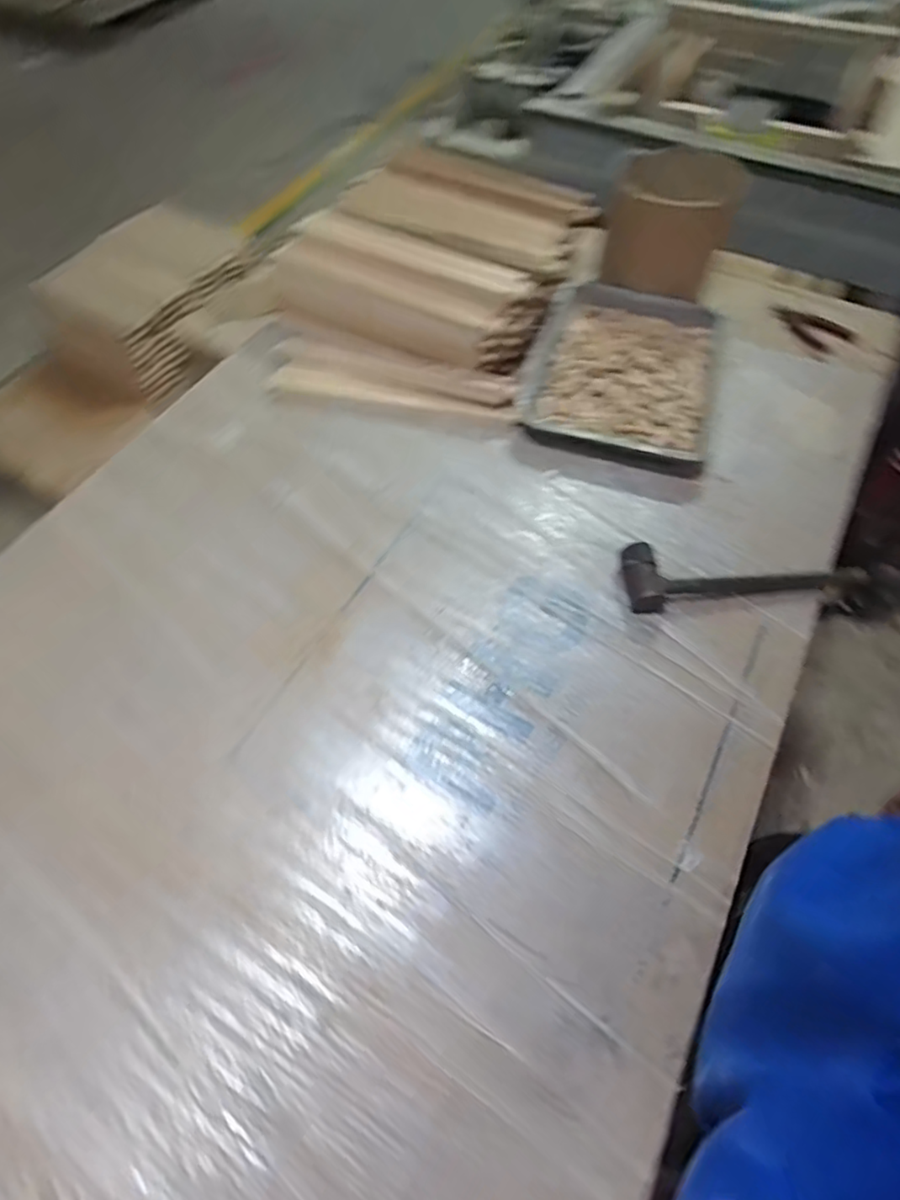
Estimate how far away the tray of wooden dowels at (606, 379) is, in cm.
104.2
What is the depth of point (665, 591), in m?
0.826
